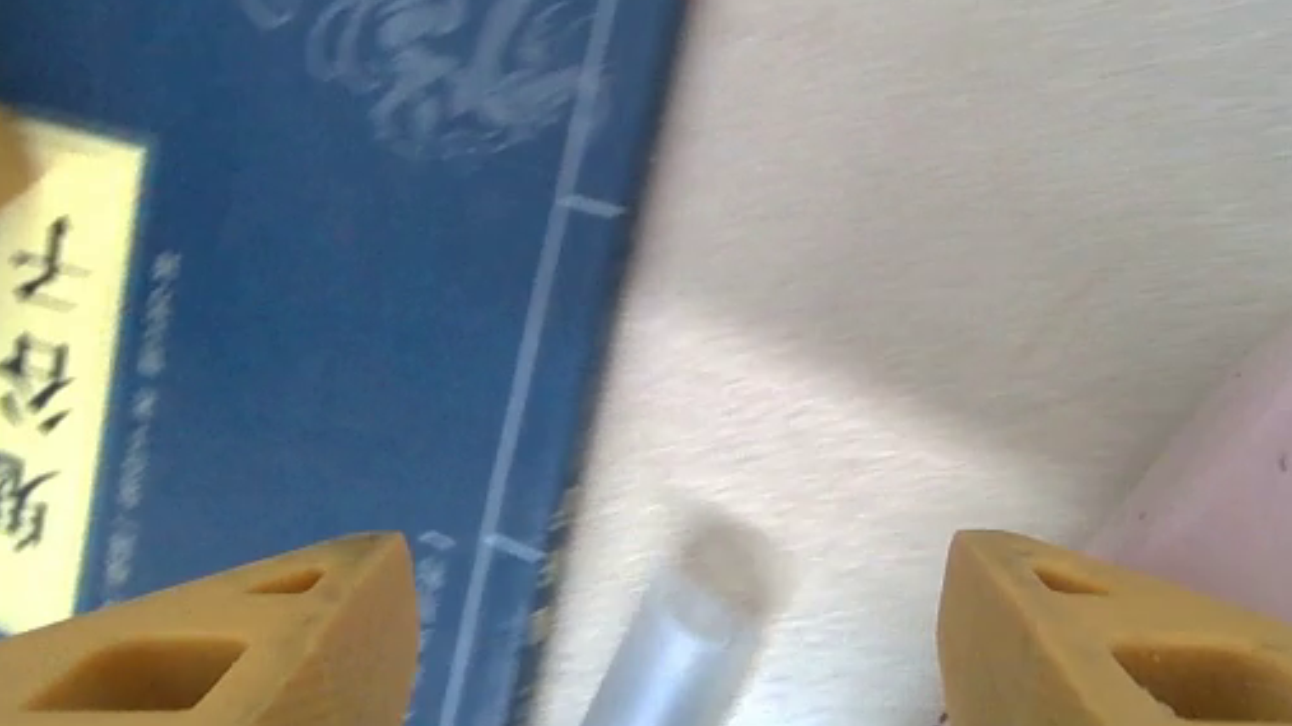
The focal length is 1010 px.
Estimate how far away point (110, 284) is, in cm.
17.5
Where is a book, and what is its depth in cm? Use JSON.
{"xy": [327, 123], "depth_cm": 15.6}
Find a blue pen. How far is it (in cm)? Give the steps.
Location: (668, 686)
Edges: (609, 664), (726, 721)
Span in the image = sqrt((726 - 609)^2 + (721 - 664)^2) = 130 px
True span: about 1.8 cm
Depth = focal length * true span / span in the image = 1010 * 1.8 / 130 = 14.0 cm
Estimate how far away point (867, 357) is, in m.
0.12
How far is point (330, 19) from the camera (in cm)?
15.5
